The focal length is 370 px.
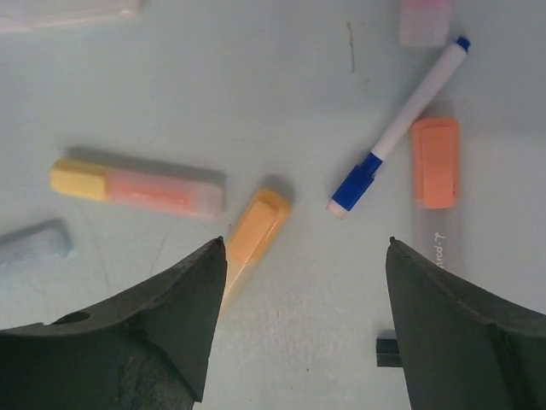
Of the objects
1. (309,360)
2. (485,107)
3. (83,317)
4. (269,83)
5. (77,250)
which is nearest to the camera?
(83,317)

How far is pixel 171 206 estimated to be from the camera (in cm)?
23.2

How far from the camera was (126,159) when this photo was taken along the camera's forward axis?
25.0 cm

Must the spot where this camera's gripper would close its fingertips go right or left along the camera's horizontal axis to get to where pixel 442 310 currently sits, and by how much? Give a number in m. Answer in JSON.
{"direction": "right", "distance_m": 0.026}

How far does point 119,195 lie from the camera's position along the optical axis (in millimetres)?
240

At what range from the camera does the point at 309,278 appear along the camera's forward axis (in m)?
0.229

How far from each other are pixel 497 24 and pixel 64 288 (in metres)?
0.330

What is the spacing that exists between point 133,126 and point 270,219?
0.360ft

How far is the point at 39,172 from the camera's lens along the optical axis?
0.274 metres

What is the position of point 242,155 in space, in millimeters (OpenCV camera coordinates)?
(-18, -30, 225)

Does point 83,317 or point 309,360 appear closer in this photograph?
point 83,317

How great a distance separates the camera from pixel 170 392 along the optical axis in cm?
8.9

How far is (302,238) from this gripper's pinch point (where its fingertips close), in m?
0.076

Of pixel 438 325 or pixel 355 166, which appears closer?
pixel 438 325

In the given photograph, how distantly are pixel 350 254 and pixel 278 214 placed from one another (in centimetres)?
5.0

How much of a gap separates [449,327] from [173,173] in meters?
0.199

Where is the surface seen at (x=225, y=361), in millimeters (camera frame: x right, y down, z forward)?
(-33, 110, 263)

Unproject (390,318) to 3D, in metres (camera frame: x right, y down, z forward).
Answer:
(0.072, 0.069, 0.219)

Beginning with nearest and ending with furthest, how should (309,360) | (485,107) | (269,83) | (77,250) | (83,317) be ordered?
(83,317), (485,107), (269,83), (309,360), (77,250)

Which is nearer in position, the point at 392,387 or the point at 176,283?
the point at 176,283

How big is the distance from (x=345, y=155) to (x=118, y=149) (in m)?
0.149

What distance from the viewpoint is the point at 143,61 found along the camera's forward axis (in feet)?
0.760

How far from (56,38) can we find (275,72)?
0.483 ft

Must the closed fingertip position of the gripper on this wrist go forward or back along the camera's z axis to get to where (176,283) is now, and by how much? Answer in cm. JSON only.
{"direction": "back", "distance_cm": 4.9}

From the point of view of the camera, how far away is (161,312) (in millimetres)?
84

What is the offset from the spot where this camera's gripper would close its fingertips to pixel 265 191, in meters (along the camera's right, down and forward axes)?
(-0.017, -0.025, 0.068)

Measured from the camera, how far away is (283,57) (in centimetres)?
20.5
